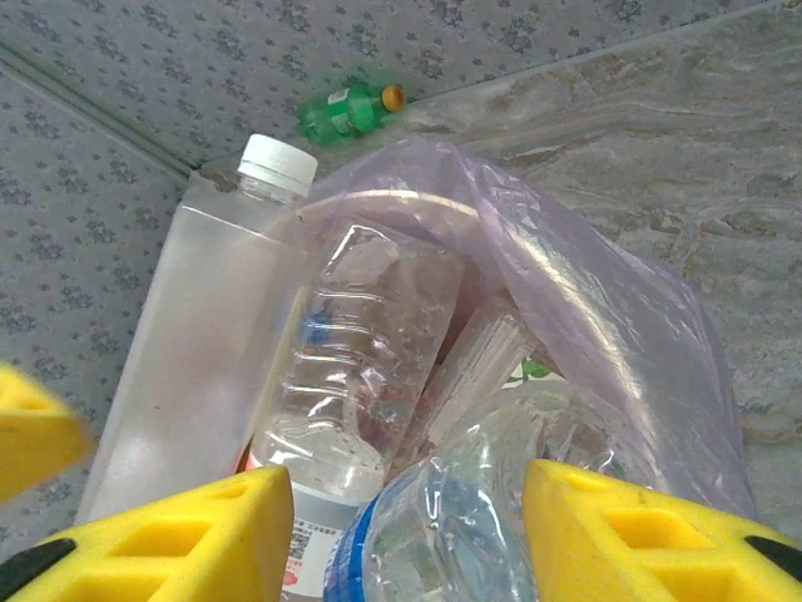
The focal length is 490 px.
From the camera's view, which side of the labelled bottle at pixel [179, 427] faces away from the green bottle at pixel [352, 112], left or right, so a sideways reach there won't hit the green bottle at pixel [352, 112]? Answer: Left.
Turn the image upside down: which of the green bottle at pixel [352, 112] or the labelled bottle at pixel [179, 427] would now appear higher? Answer: The labelled bottle.
To keep the labelled bottle at pixel [179, 427] in the shot while discarding one half, right or left, which half goes? Answer: Right.
Switching sharp focus from the labelled bottle at pixel [179, 427] to the green bottle at pixel [352, 112], should the focus distance move farther or nearer? Answer: Farther.
Does the labelled bottle at pixel [179, 427] miss out on being the less distant of it and the green bottle at pixel [352, 112] from the lens? Answer: No.
